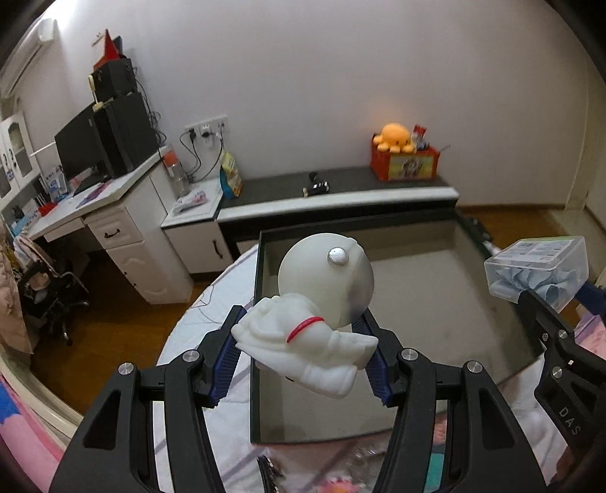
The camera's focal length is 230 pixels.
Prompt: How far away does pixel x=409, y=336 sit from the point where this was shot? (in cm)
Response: 21.3cm.

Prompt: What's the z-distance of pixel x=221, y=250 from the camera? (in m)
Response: 1.103m.

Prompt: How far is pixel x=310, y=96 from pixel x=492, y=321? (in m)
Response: 1.135m.

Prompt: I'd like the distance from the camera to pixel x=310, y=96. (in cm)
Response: 95.6cm.

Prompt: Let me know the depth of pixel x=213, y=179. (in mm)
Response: 1217mm.

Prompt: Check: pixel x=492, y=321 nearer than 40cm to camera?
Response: Yes.

